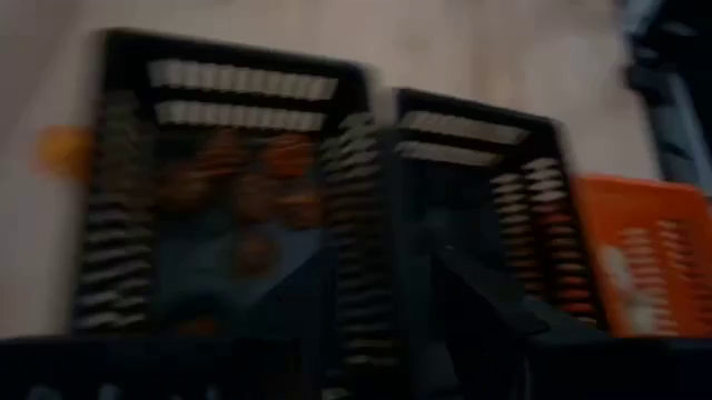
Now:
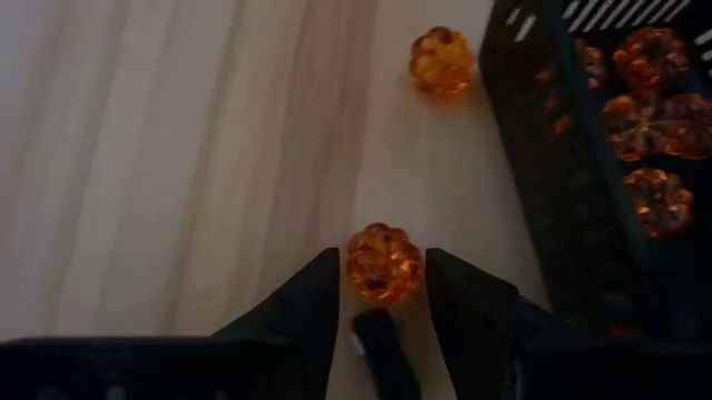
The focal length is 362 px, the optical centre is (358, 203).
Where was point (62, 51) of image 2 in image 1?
out of view
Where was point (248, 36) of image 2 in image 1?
out of view
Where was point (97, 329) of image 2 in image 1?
out of view
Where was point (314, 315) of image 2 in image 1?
on the gripper
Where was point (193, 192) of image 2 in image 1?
out of view
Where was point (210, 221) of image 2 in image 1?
out of view
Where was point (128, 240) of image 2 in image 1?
out of view
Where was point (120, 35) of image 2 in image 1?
out of view
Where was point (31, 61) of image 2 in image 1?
out of view
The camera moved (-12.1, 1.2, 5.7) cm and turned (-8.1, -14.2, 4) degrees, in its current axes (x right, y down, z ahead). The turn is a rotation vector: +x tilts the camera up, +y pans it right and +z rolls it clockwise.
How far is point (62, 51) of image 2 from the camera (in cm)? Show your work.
In image 1: out of view, so can't triangulate
Estimated depth: about 12.2 cm
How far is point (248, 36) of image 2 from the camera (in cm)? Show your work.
In image 1: out of view, so can't triangulate
Estimated depth: about 13.0 cm
